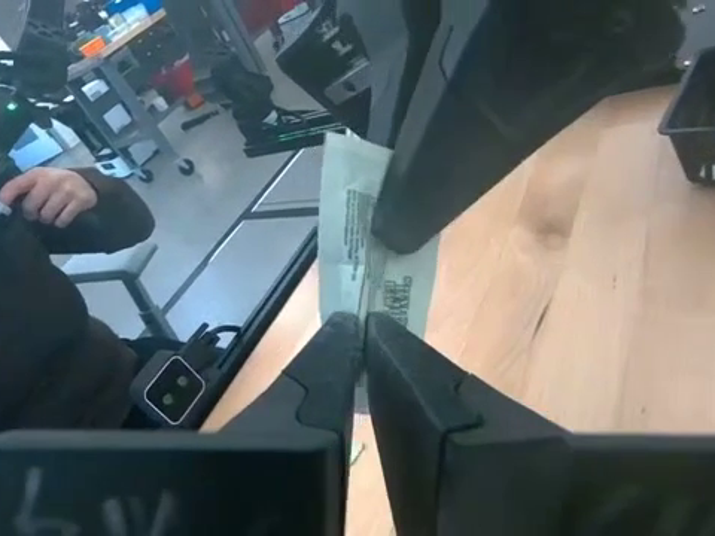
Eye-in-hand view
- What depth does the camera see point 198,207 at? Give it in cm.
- Around 323.0 cm.
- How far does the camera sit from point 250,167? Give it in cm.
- Around 336.5 cm.
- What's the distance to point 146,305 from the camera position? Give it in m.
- Around 1.093 m.
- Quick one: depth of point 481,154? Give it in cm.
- Around 11.9 cm.
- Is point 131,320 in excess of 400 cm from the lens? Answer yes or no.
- No.
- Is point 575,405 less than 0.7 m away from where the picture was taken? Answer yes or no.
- Yes.
